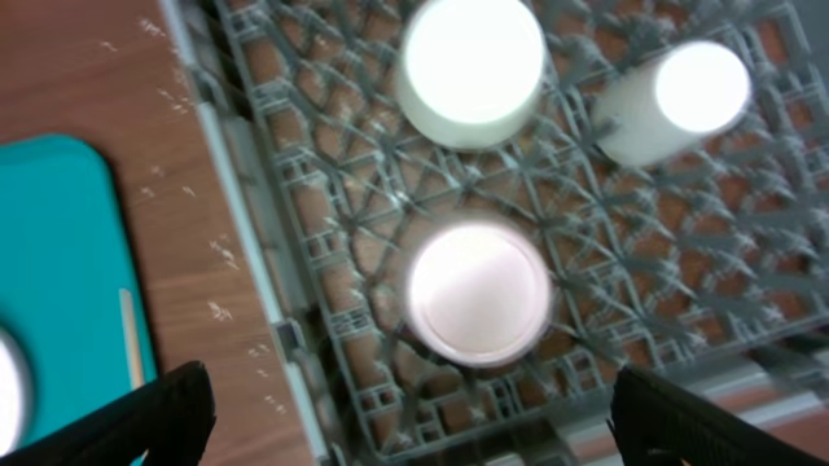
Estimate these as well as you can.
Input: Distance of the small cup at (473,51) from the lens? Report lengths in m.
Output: I'd estimate 0.284 m.
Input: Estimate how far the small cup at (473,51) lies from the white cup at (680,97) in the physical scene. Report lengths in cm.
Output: Estimated: 13.2 cm.
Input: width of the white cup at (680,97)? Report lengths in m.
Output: 0.060 m wide.
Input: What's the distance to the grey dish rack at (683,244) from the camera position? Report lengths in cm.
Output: Its depth is about 35.1 cm.
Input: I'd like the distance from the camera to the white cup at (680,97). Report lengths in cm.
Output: It's roughly 25.5 cm from the lens.
